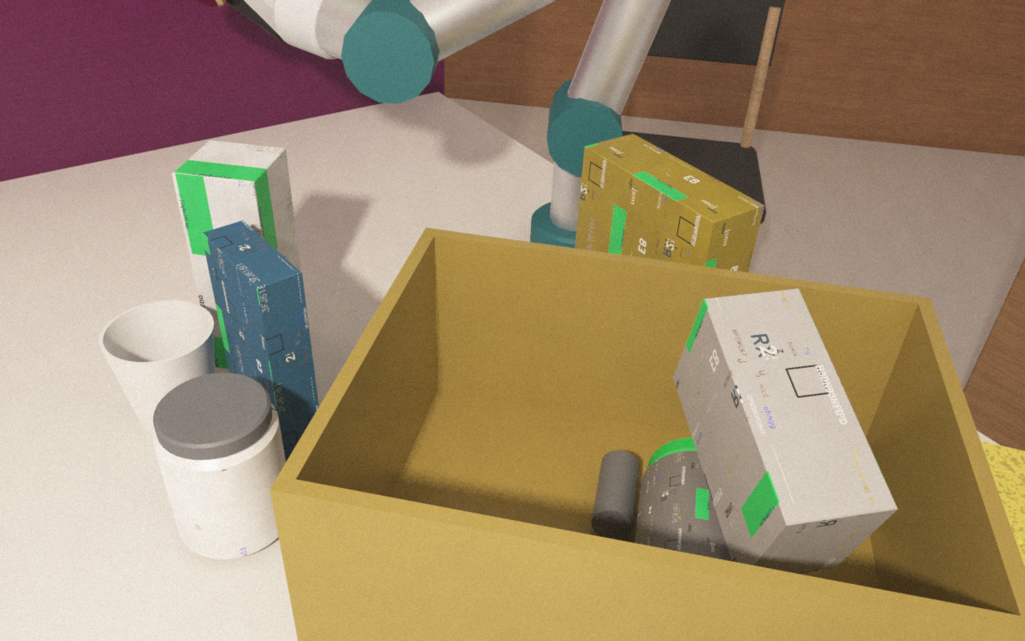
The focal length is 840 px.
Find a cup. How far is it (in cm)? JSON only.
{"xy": [155, 343], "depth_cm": 74.9}
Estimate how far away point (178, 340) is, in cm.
75.5
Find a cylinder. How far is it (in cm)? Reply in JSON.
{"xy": [616, 495], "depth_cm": 64.9}
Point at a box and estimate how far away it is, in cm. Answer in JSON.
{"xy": [777, 435], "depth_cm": 48.7}
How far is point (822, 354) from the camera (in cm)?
52.1
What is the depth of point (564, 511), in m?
0.676
